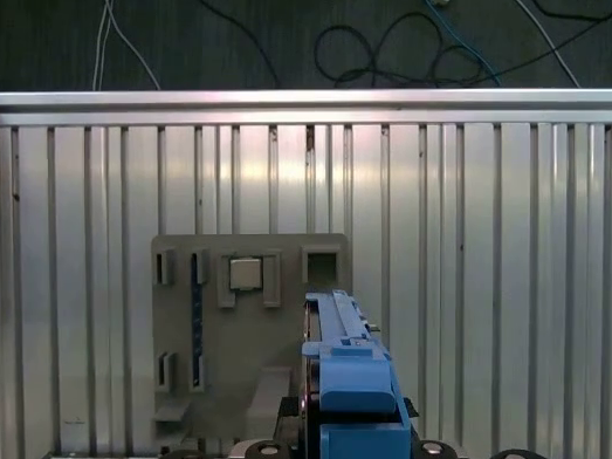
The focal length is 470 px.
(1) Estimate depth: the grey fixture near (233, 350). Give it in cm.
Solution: 49.1 cm
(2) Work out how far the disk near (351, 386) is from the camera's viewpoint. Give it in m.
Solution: 0.113 m
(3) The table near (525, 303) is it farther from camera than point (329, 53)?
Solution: Nope
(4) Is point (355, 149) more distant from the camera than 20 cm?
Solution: Yep
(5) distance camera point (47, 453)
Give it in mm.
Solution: 497 mm
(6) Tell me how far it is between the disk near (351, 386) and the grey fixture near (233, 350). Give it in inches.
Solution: 15.7 in
